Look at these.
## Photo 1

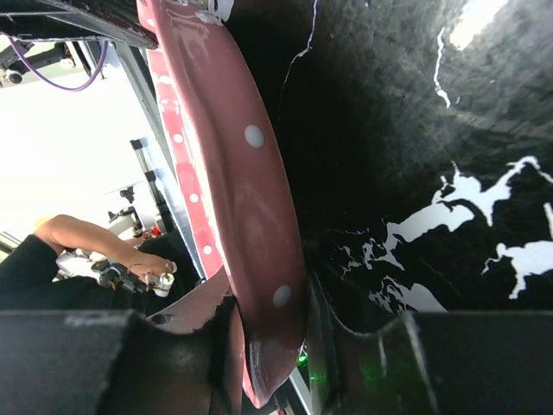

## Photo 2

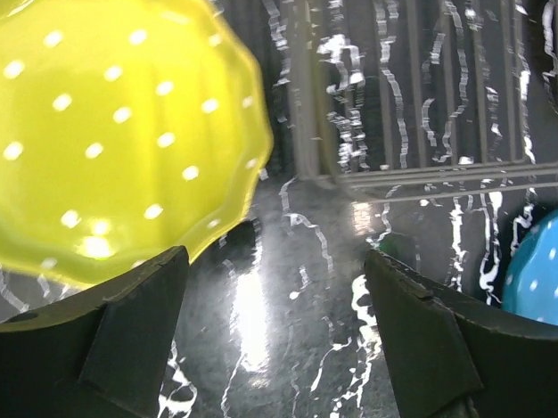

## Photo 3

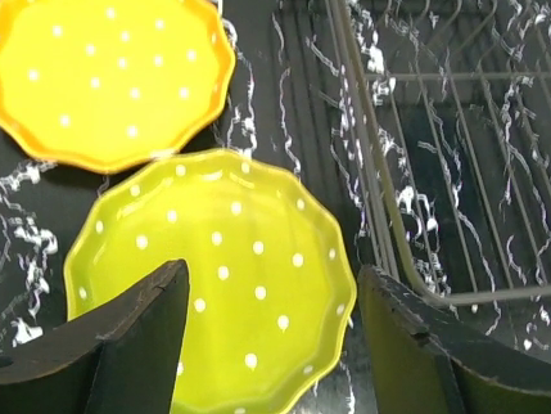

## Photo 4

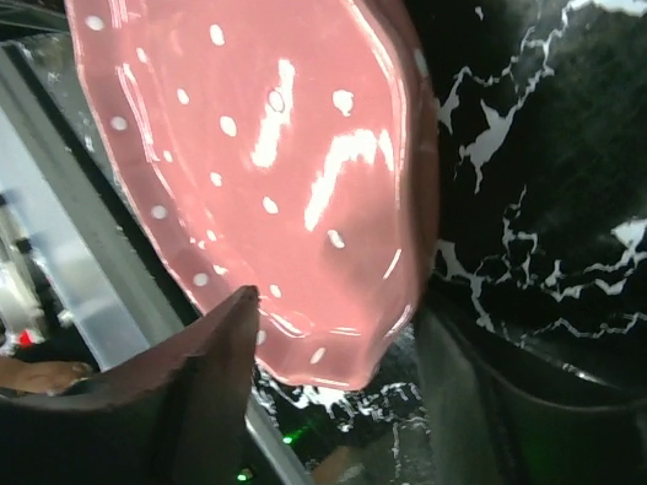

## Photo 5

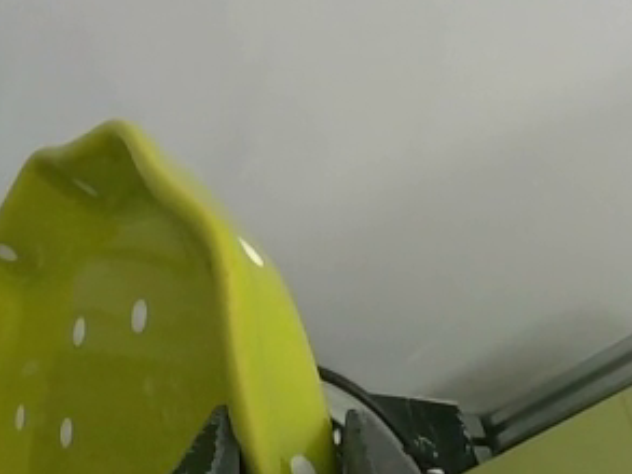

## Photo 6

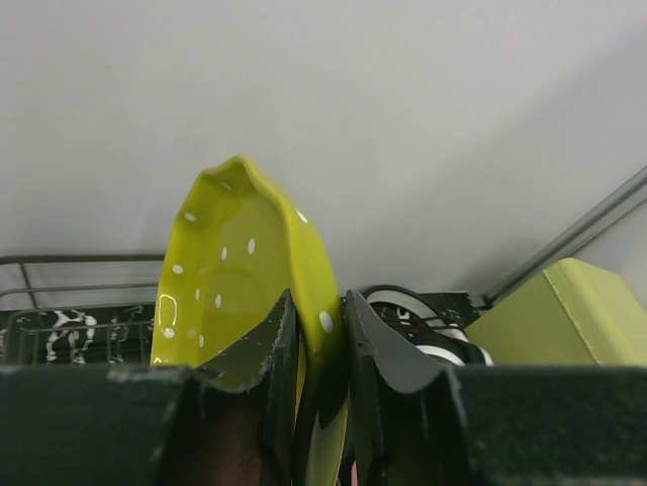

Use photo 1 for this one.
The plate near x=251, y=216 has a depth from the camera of 9.6 cm.
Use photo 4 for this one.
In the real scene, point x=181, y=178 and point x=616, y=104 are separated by 18.1 cm, point to point.
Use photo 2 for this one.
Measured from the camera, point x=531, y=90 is 32.7 cm away.
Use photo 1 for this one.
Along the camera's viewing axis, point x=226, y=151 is 9.3 cm out.
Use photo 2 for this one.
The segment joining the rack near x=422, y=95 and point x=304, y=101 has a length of 10.8 cm.
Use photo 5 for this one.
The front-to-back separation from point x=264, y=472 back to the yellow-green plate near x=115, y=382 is 10.0 cm.
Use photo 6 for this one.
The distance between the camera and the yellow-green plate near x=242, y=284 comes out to 20.8 cm.
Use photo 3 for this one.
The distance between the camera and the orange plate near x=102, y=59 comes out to 40.8 cm.
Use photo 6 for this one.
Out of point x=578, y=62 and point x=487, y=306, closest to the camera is point x=578, y=62.
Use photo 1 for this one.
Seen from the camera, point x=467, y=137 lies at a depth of 6.3 cm.
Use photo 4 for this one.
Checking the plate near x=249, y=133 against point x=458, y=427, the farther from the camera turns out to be the plate near x=249, y=133.
